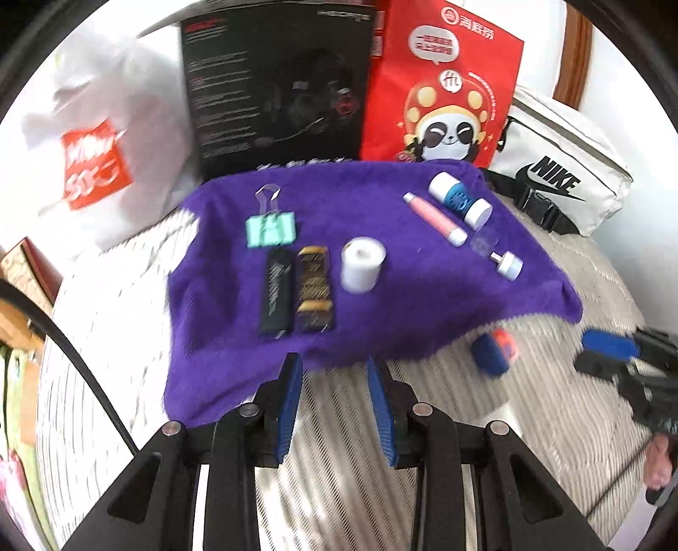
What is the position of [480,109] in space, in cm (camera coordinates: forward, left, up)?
(25.3, -20.5, 26.0)

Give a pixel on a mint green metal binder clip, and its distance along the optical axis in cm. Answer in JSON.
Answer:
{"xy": [270, 229], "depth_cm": 22.4}

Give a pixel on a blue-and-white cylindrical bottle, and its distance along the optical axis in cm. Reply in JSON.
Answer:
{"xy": [460, 199], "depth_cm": 25.4}

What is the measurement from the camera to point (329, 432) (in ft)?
0.479

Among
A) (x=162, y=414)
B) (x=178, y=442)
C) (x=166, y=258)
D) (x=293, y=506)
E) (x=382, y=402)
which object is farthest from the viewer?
(x=166, y=258)

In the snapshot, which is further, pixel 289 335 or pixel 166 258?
pixel 166 258

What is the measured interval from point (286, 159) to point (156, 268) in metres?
0.197

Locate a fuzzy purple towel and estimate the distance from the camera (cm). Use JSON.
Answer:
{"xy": [382, 305], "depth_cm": 19.8}

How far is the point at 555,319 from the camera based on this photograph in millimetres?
200

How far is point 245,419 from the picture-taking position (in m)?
0.072

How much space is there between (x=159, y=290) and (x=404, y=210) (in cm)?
26.7

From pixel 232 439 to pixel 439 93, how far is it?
0.375m

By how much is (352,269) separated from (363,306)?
0.030 metres

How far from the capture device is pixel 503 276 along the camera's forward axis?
0.224 metres

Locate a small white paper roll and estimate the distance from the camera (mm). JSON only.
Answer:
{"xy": [362, 265], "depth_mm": 183}

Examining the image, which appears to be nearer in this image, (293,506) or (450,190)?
(293,506)

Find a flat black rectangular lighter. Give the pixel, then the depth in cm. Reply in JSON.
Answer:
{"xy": [278, 293], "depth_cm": 18.7}

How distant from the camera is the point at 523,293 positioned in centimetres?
17.3

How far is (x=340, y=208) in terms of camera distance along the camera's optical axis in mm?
266

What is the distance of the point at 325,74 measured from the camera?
0.210m

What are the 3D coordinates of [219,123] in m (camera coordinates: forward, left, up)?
(0.223, 0.128, 0.190)

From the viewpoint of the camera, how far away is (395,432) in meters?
0.070
